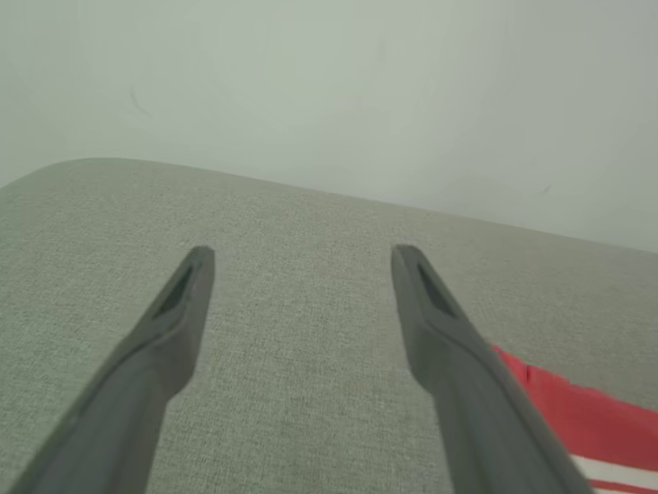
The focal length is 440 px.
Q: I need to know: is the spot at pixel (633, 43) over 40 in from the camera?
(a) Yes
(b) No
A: b
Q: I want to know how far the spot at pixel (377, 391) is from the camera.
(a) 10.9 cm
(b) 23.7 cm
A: b
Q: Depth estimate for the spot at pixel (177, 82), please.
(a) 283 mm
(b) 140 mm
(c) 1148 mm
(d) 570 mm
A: d
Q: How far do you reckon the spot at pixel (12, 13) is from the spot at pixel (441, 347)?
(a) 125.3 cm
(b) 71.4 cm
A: b
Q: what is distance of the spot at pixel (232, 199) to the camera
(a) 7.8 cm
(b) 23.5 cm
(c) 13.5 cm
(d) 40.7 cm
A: d
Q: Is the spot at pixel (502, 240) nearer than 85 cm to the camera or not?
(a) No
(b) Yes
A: b
